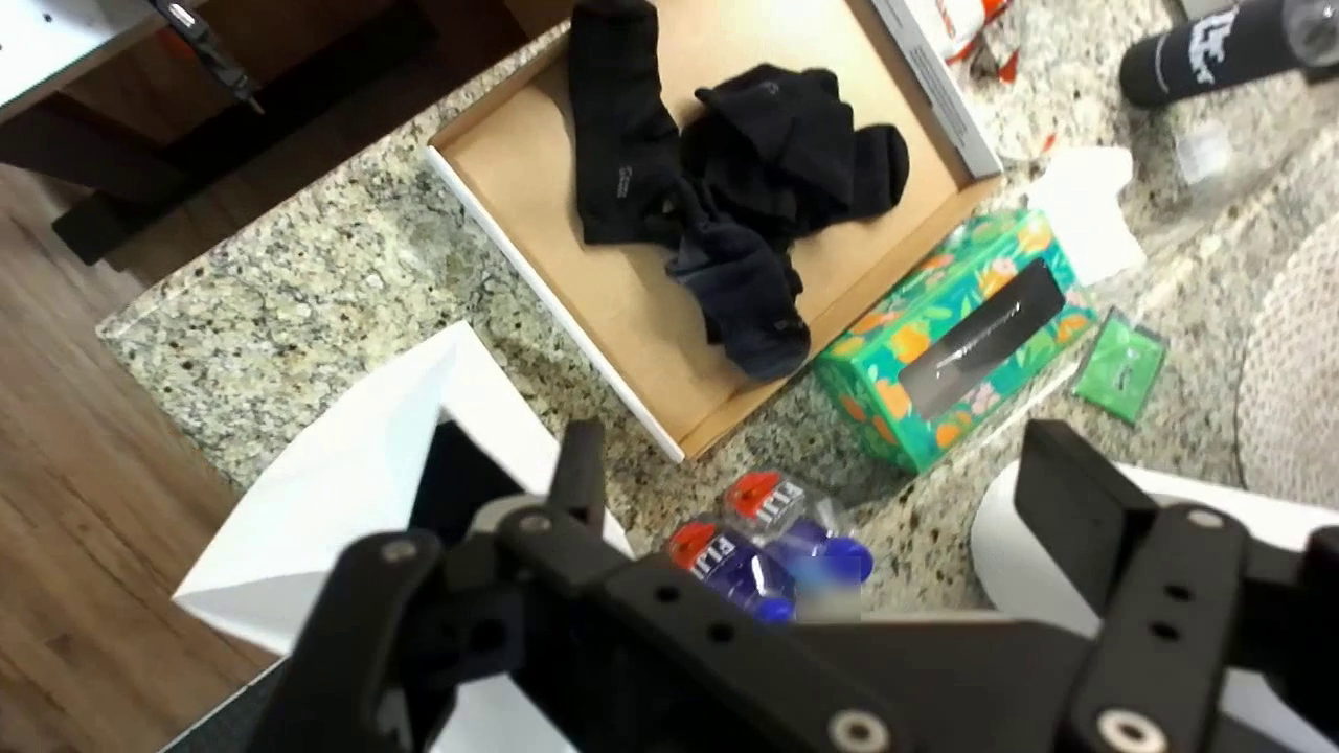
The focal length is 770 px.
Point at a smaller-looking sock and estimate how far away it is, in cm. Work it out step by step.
Location: (727, 268)
Edge pixels: (682, 202), (796, 368)
Size in pixels = √((796 − 682)² + (368 − 202)²) = 201 px
Actual size ≈ 16.7 cm
Distance = focal length × actual size / size in pixels = 770 × 16.7 / 201 = 64.0 cm
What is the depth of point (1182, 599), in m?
0.091
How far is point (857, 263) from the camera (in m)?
0.704
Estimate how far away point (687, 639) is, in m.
0.084
